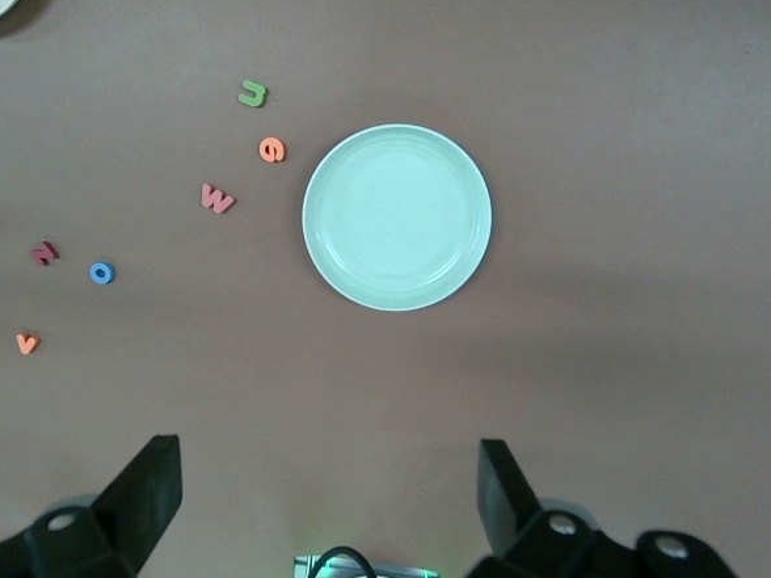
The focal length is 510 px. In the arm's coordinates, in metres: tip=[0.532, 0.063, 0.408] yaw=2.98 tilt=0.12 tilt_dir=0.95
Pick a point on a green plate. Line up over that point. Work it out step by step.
Green plate: pixel (397, 218)
Where the gripper would land: (374, 237)
Offset right in the picture: about 0.026 m
Offset up in the picture: about 0.021 m
Picture right, in the arm's axes = (cos(yaw), sin(yaw)) = (cos(2.98), sin(2.98)) = (-0.987, 0.161)
Picture up, in the arm's axes = (-sin(yaw), cos(yaw)) = (-0.161, -0.987)
Move = offset right * picture right + offset up * picture up = 0.026 * (-0.987, 0.161) + 0.021 * (-0.161, -0.987) = (-0.029, -0.017) m
Target = tip + move = (0.532, 0.063) + (-0.029, -0.017) = (0.503, 0.046) m
Distance to move = sqrt((-0.029)^2 + (-0.017)^2) = 0.034 m
Lined up before the move (within 0.02 m)? 0.034 >= 0.02, so no
